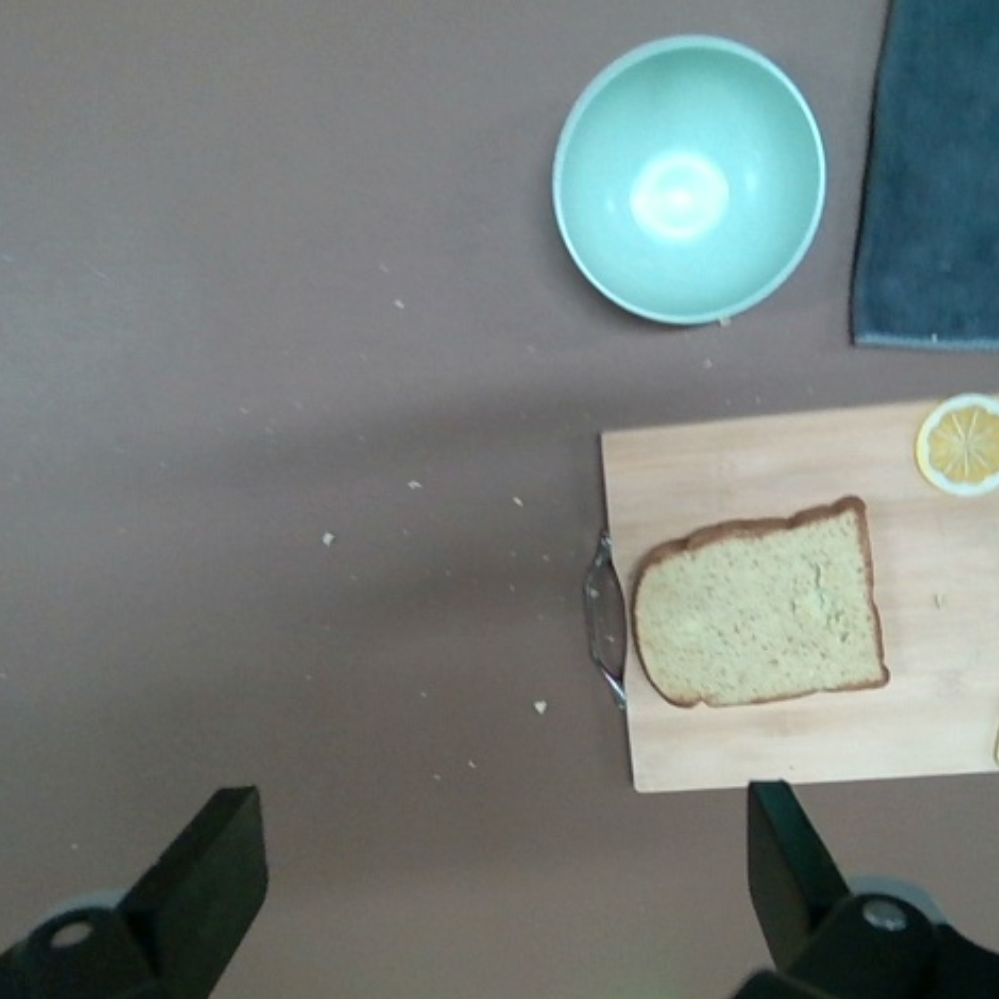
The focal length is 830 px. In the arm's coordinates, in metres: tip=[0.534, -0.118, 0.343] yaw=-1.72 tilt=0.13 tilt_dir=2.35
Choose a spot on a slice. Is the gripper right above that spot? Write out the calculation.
Slice: pixel (753, 611)
Spot straight below the gripper: (584, 469)
Offset right in the picture ~ 0.101 m
Offset up in the picture ~ -0.079 m
Picture right, in the arm's axes = (cos(yaw), sin(yaw)) = (cos(-1.72), sin(-1.72)) = (-0.149, -0.989)
Picture up, in the arm's axes = (-sin(yaw), cos(yaw)) = (0.989, -0.149)
Move = offset right * picture right + offset up * picture up = 0.101 * (-0.149, -0.989) + (-0.079) * (0.989, -0.149) = (-0.093, -0.088) m
Goal = tip + move = (0.534, -0.118) + (-0.093, -0.088) = (0.441, -0.206) m
Distance to move = sqrt((-0.093)**2 + (-0.088)**2) = 0.128 m
Lined up (within 0.02 m)? 0.128 >= 0.02, so no
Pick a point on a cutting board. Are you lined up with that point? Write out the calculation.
Cutting board: pixel (951, 555)
Spot straight below the gripper: (584, 469)
Offset right in the picture ~ 0.217 m
Offset up in the picture ~ -0.048 m
Picture right, in the arm's axes = (cos(yaw), sin(yaw)) = (cos(-1.72), sin(-1.72)) = (-0.149, -0.989)
Picture up, in the arm's axes = (-sin(yaw), cos(yaw)) = (0.989, -0.149)
Move = offset right * picture right + offset up * picture up = 0.217 * (-0.149, -0.989) + (-0.048) * (0.989, -0.149) = (-0.080, -0.207) m
Goal = tip + move = (0.534, -0.118) + (-0.080, -0.207) = (0.454, -0.325) m
Distance to move = sqrt((-0.080)**2 + (-0.207)**2) = 0.222 m
Lined up (within 0.02 m)? 0.222 >= 0.02, so no
